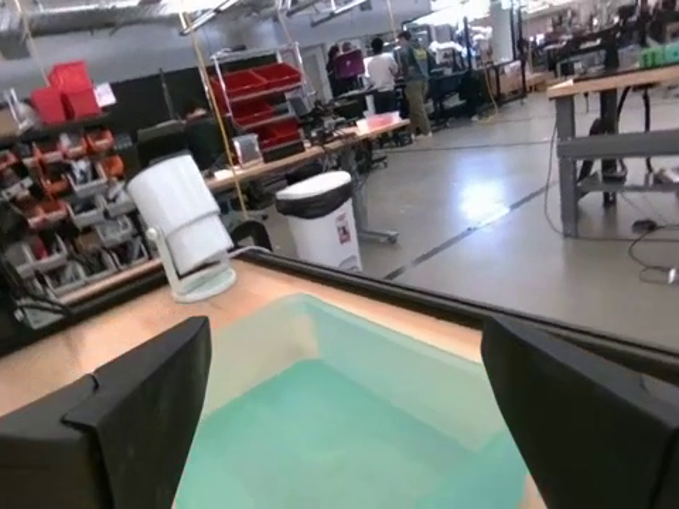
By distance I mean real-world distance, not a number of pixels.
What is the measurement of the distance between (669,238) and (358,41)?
12.390 feet

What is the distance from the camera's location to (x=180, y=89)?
380.6cm

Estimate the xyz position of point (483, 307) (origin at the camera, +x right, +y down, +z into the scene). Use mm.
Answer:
(131, 49, 431)

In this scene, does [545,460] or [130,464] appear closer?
[130,464]

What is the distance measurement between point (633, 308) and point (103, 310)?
5.805ft

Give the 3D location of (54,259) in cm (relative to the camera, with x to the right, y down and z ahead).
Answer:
(-132.1, 2.2, 199.3)

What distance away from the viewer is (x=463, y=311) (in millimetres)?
437

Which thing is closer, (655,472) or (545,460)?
(655,472)

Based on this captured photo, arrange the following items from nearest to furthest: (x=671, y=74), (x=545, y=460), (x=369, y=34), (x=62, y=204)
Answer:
(x=545, y=460) → (x=671, y=74) → (x=62, y=204) → (x=369, y=34)

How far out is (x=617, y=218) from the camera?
2415 millimetres

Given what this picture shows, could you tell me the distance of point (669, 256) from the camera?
6.538 ft

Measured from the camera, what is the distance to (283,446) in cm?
33.3

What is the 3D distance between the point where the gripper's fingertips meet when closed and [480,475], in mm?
162

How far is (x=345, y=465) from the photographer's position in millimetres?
303

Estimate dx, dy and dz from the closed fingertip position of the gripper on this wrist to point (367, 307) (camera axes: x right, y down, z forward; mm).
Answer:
(27, 39, 392)

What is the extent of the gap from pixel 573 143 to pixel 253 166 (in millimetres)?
1581

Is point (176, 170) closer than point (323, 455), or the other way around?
point (323, 455)

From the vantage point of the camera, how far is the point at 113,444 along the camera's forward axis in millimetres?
60

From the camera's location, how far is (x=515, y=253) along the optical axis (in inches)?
90.89

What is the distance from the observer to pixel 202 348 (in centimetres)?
9.6

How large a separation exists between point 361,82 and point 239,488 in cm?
463.9

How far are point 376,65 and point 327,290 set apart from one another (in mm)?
4424

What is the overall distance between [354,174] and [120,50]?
2936 millimetres

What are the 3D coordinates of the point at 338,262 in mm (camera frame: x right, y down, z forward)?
(-11, 40, 2409)

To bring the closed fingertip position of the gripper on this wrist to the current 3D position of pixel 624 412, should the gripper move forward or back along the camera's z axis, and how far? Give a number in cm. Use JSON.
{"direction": "back", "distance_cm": 4.2}

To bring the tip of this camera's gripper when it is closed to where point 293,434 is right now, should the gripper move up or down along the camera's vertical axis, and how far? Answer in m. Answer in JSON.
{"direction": "down", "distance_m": 0.118}

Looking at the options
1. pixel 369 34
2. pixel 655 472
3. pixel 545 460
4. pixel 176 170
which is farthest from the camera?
pixel 369 34
